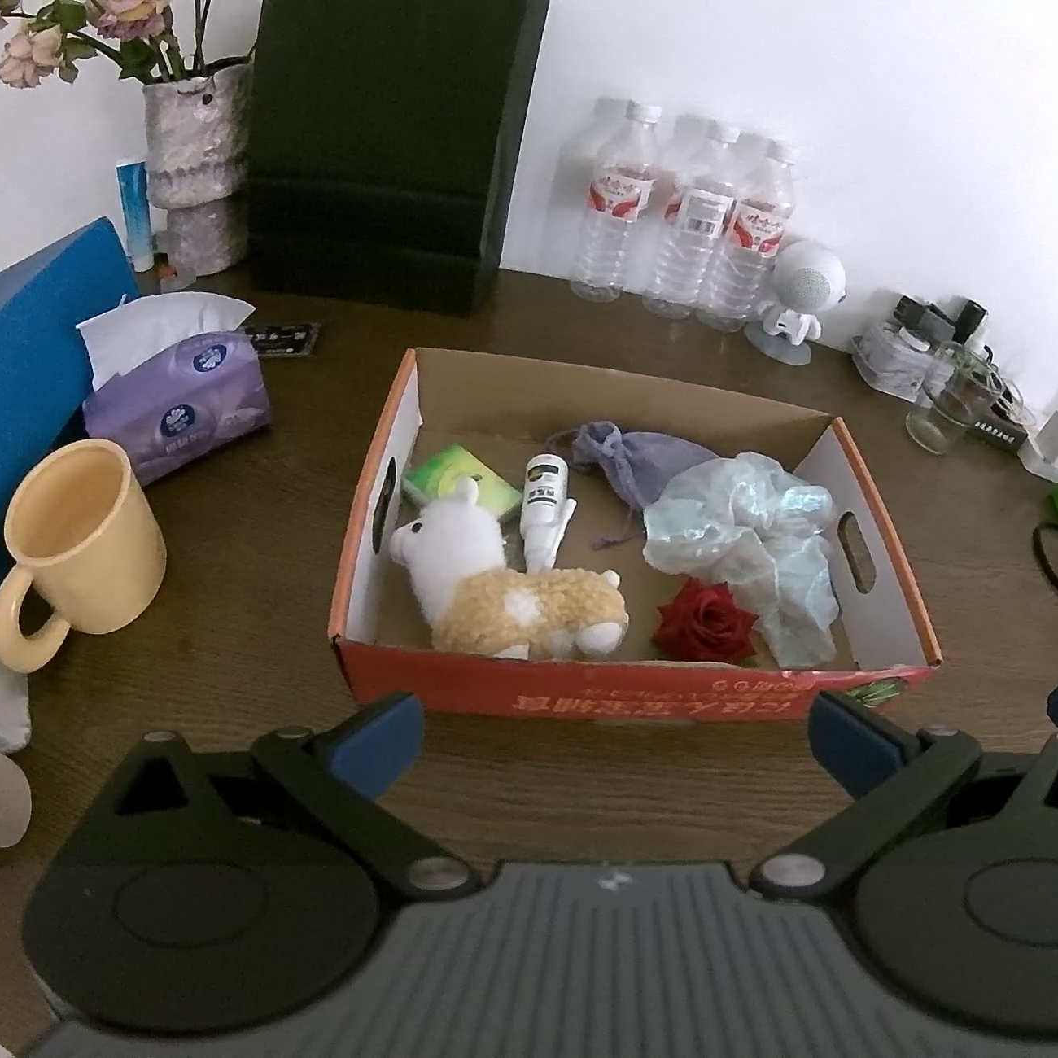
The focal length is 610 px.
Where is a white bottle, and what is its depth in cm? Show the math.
Location: (546, 497)
Opposite edges: (521, 511), (570, 515)
Apparent size = sqrt((570 - 521)^2 + (515 - 511)^2) = 49 px
Actual size: about 3.1 cm
Depth = focal length * actual size / apparent size = 610 * 3.1 / 49 = 38.6 cm
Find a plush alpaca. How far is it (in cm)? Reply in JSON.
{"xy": [501, 595], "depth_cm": 29.3}
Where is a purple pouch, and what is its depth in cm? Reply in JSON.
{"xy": [640, 465], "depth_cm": 42.3}
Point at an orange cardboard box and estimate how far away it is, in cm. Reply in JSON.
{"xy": [623, 701], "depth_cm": 30.5}
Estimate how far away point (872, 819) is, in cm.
6.7
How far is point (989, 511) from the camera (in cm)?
56.9
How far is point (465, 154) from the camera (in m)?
0.419
